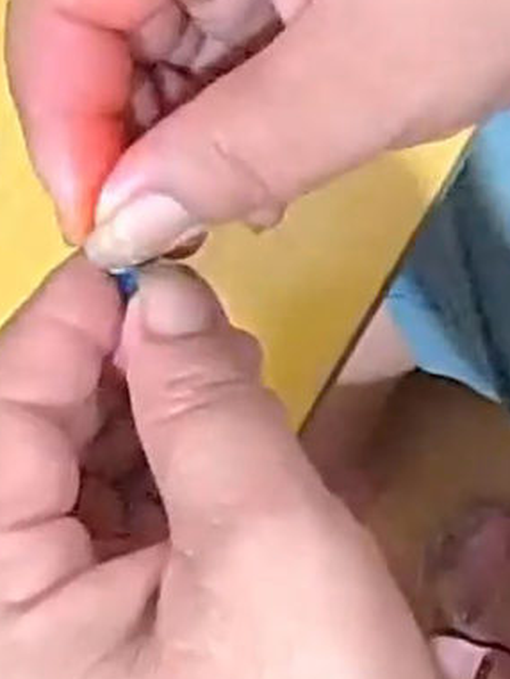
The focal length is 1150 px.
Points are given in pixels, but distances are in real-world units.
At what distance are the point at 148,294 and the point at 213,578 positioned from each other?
0.174 feet

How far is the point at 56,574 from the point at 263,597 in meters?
0.031

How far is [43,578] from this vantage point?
0.170 m

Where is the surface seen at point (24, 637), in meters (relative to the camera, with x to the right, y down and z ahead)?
(-0.032, 0.041, 0.163)

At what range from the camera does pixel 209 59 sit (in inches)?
8.63

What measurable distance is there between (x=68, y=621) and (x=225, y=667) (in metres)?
0.023

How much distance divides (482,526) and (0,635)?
2.034ft

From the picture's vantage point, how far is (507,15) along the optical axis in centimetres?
16.7

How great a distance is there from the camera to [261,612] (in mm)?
162

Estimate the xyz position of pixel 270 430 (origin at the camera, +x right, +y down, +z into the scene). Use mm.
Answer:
(2, 14, 182)

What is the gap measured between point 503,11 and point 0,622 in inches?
4.49

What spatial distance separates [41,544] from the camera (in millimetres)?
173

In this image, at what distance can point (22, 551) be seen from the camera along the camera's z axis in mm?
171

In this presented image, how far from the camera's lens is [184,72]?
216 mm

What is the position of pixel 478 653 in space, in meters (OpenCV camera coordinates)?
(0.138, 0.192, 0.720)

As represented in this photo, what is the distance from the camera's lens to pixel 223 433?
0.179 m

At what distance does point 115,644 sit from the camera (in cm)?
16.5
